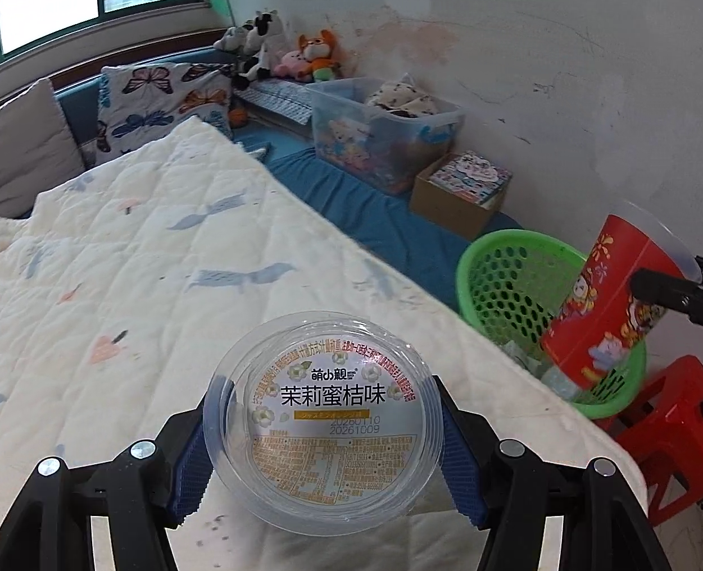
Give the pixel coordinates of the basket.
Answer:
(511, 277)

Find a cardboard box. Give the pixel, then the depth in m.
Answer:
[461,187], 0.904 m

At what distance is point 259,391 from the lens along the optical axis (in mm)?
97

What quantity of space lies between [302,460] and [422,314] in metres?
0.195

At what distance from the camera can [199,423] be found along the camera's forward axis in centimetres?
8.4

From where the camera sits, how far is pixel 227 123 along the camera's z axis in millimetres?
1259

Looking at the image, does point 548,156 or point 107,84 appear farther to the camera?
point 107,84

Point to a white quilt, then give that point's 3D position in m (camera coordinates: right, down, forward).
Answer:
(101, 277), at (-0.229, -0.009, 0.258)

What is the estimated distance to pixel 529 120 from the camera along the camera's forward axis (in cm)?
81.2

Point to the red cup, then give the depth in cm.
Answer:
(607, 305), 16.7 cm

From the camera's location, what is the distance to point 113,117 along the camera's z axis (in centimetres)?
101.7

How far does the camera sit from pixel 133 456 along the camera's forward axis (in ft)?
0.209

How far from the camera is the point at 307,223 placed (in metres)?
0.334

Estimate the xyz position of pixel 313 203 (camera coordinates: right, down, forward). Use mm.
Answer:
(-99, -221, 911)

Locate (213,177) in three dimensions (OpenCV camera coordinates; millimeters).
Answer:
(-163, -131, 379)

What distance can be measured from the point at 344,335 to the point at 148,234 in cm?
29.0

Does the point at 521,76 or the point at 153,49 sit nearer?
the point at 521,76

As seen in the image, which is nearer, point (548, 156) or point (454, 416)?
point (454, 416)

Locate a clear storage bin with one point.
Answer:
(382, 131)

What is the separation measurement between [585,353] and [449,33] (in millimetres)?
1057

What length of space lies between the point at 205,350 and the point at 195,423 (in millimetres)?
151

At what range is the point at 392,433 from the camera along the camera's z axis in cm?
9.3

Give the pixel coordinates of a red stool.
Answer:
(674, 418)
